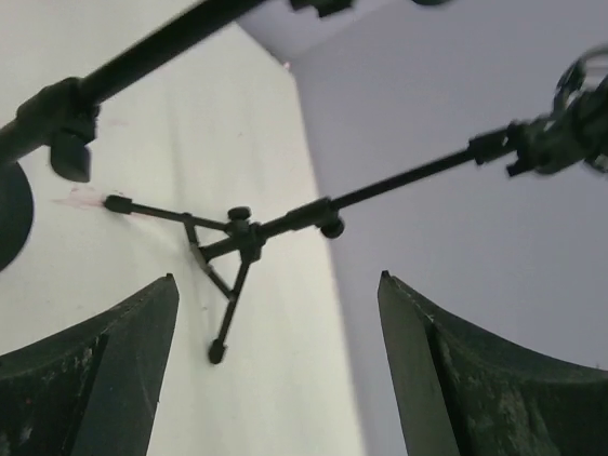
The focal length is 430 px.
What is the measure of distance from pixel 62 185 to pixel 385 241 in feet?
1.575

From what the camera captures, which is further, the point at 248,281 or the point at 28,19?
the point at 248,281

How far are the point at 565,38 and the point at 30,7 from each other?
659mm

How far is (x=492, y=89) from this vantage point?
0.645 meters

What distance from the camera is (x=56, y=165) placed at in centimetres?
17.5

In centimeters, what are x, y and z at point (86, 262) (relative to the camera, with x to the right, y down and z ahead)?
(-16.9, 2.6, 32.3)

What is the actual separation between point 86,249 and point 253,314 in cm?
21.3

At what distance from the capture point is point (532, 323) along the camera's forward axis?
0.551 m

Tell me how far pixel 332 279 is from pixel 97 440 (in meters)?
0.621

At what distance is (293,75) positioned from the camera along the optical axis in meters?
0.855

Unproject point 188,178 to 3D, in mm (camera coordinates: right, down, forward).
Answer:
(-126, -54, 462)

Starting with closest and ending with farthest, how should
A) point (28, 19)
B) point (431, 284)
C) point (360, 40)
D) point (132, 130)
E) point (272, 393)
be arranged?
point (28, 19) → point (132, 130) → point (272, 393) → point (431, 284) → point (360, 40)

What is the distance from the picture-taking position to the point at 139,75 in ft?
0.555

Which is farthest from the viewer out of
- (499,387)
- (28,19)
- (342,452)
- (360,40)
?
(360,40)

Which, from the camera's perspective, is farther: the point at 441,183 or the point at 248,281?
the point at 441,183

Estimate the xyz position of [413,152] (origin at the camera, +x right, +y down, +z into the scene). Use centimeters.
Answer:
(17.6, -12.1, 68.8)

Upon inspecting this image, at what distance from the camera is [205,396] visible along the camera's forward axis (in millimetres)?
384

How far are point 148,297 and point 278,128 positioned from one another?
60.9 centimetres

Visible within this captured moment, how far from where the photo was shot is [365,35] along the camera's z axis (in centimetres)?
78.9

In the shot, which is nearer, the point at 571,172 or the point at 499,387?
the point at 499,387

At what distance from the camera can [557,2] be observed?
62.1 cm

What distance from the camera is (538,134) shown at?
281 mm

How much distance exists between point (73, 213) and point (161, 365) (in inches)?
9.64
